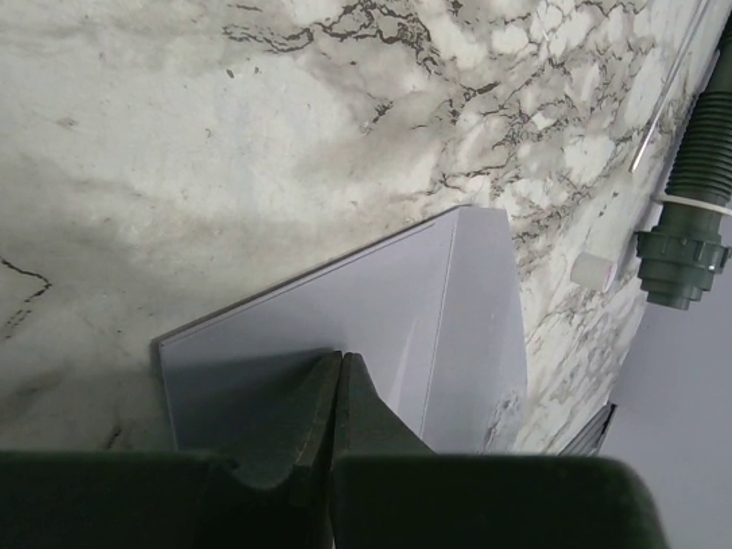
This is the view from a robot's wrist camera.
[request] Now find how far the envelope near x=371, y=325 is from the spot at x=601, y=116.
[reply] 18 centimeters
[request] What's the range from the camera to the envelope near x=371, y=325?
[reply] 16 centimeters
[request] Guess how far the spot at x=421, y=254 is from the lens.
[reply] 17 centimeters
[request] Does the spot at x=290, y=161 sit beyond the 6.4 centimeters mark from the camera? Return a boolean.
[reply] True
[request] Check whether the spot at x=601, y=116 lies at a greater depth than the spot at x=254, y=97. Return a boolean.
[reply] True
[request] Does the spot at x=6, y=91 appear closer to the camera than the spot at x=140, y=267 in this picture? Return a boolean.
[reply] True
